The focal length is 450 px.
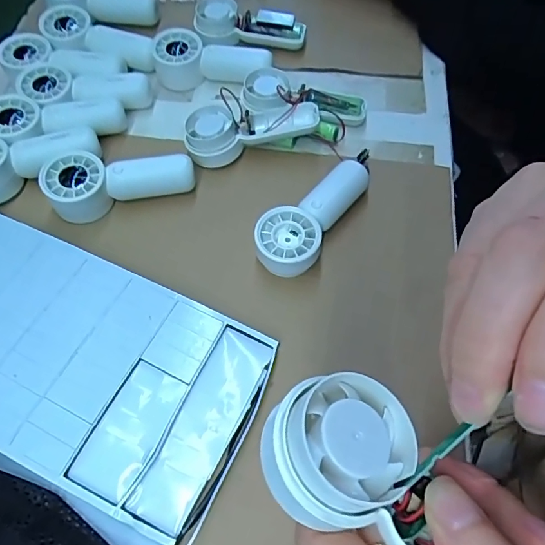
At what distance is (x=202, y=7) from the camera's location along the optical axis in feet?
1.451

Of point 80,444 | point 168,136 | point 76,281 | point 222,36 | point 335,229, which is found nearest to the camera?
point 80,444

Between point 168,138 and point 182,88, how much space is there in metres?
0.065

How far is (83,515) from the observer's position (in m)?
0.249

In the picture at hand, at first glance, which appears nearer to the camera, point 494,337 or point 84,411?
point 494,337

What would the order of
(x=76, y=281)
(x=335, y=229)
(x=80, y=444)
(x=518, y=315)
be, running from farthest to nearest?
(x=335, y=229) → (x=76, y=281) → (x=80, y=444) → (x=518, y=315)

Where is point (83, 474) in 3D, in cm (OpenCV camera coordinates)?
(-10.7, 11.4, 25.5)

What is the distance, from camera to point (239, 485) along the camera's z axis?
0.273 metres

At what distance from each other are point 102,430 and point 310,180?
249 millimetres

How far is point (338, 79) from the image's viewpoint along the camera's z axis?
17.10 inches

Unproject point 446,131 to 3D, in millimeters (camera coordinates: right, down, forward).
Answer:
(154, -125, 399)

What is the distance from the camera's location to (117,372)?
11.00 inches

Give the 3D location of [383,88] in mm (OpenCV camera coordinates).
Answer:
(106, -175, 428)

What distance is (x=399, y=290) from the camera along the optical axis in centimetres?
32.6

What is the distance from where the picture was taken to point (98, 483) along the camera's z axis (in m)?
0.254

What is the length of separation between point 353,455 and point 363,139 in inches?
12.51

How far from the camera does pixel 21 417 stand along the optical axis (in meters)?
0.265

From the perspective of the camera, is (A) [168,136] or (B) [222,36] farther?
(B) [222,36]

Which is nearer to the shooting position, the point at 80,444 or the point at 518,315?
the point at 518,315

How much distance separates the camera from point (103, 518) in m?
0.249

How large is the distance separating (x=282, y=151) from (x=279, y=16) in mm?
145

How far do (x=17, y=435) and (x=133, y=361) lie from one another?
0.075m

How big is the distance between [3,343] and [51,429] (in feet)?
0.220
